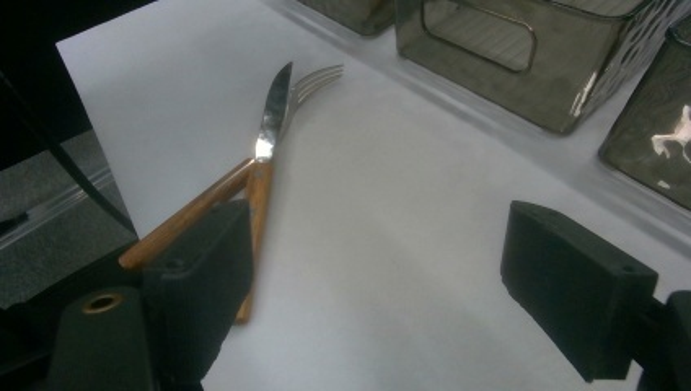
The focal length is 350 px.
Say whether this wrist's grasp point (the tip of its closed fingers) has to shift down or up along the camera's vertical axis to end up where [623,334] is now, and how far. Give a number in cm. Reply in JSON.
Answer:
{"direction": "down", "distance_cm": 1.8}

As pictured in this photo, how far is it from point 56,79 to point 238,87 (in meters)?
1.111

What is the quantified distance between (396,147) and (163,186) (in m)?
0.166

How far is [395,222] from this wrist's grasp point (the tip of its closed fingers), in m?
0.093

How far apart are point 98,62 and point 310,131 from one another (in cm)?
27.1

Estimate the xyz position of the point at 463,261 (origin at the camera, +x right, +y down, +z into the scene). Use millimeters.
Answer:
(62, 34, 183)

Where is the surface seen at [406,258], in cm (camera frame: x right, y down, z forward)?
(3.3, 3.3, 18.9)

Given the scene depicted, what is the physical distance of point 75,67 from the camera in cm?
36.6

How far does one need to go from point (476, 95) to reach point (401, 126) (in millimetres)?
59

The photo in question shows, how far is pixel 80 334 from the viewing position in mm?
54

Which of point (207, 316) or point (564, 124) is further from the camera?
point (564, 124)

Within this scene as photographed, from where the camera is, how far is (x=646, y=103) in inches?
6.53

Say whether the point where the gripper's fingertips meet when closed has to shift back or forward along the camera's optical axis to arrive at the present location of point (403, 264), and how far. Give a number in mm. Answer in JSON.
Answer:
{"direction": "forward", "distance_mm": 75}

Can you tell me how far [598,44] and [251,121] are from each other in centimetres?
22.2

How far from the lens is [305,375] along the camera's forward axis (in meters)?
0.164

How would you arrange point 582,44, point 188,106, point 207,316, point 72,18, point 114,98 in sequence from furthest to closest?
point 72,18 > point 114,98 > point 188,106 > point 582,44 > point 207,316

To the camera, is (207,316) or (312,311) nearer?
(207,316)

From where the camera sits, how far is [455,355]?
0.159 meters

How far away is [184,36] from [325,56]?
168 mm

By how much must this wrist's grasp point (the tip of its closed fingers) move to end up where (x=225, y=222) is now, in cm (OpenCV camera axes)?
(-3.6, -0.2, -3.1)

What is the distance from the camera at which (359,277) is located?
18.7cm

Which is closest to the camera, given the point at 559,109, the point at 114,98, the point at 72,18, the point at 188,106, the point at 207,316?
the point at 207,316

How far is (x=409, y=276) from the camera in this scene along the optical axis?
0.184 m

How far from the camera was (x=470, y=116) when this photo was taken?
0.241m

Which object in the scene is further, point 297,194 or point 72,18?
point 72,18

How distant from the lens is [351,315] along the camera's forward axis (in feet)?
0.579

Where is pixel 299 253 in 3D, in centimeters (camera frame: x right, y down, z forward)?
(-2.6, 3.2, 20.1)
